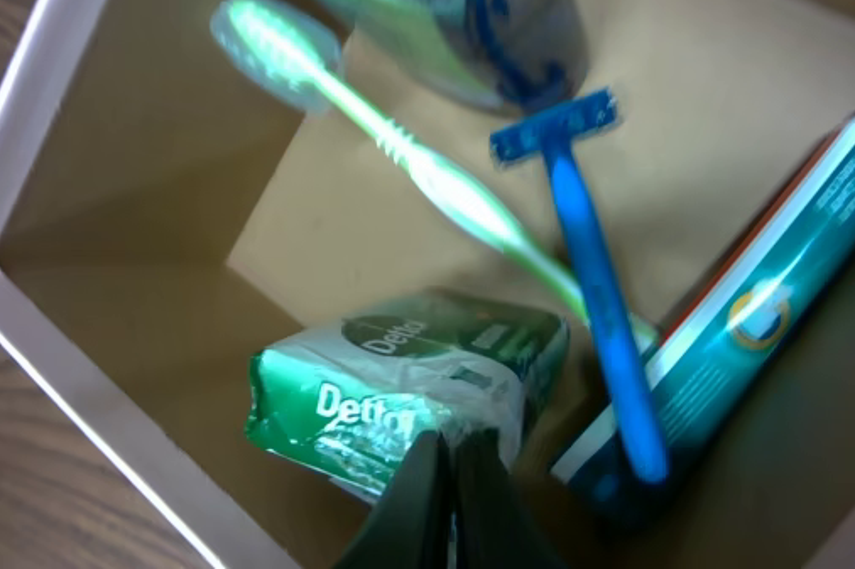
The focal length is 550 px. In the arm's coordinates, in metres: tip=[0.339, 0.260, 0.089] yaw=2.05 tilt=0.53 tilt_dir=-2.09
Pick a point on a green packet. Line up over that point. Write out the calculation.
Green packet: pixel (360, 407)
Where the gripper would land: (532, 366)
Gap right in the image: about -0.016 m
Gap up in the image: about 0.008 m (as if seen from straight overhead; perspective puts the point's pixel below the landing spot)
Image right, in the arm's axes = (cos(yaw), sin(yaw)) = (cos(2.05), sin(2.05)) = (-0.461, 0.887)
Image up, in the arm's axes = (-sin(yaw), cos(yaw)) = (-0.887, -0.461)
Move = gap right * image right + gap up * image up = -0.016 * (-0.461, 0.887) + 0.008 * (-0.887, -0.461) = (0.000, -0.018) m
Goal = tip + move = (0.339, 0.260) + (0.000, -0.018) = (0.339, 0.242) m
Length of the move = sqrt(0.000^2 + (-0.018)^2) = 0.018 m
Lined up before moving (within 0.02 m)? 0.018 < 0.02, so yes
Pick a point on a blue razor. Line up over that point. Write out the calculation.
Blue razor: pixel (544, 135)
Where the gripper would land: (532, 366)
Gap right in the image: about 0.006 m
Gap up in the image: about 0.076 m
Image right, in the arm's axes = (cos(yaw), sin(yaw)) = (cos(2.05), sin(2.05)) = (-0.461, 0.887)
Image up, in the arm's axes = (-sin(yaw), cos(yaw)) = (-0.887, -0.461)
Move = gap right * image right + gap up * image up = 0.006 * (-0.461, 0.887) + 0.076 * (-0.887, -0.461) = (-0.070, -0.030) m
Goal = tip + move = (0.339, 0.260) + (-0.070, -0.030) = (0.269, 0.230) m
Length of the move = sqrt((-0.070)^2 + (-0.030)^2) = 0.076 m
Lined up before moving (within 0.02 m)? 0.076 >= 0.02, so no
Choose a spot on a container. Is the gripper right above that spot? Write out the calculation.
Container: pixel (176, 222)
Where the gripper would land: (532, 366)
Gap right in the image: about -0.120 m
Gap up in the image: about 0.050 m
Image right, in the arm's axes = (cos(yaw), sin(yaw)) = (cos(2.05), sin(2.05)) = (-0.461, 0.887)
Image up, in the arm's axes = (-sin(yaw), cos(yaw)) = (-0.887, -0.461)
Move = gap right * image right + gap up * image up = -0.120 * (-0.461, 0.887) + 0.050 * (-0.887, -0.461) = (0.011, -0.129) m
Goal = tip + move = (0.339, 0.260) + (0.011, -0.129) = (0.350, 0.131) m
Length of the move = sqrt(0.011^2 + (-0.129)^2) = 0.129 m
Lined up (within 0.02 m)? 0.129 >= 0.02, so no
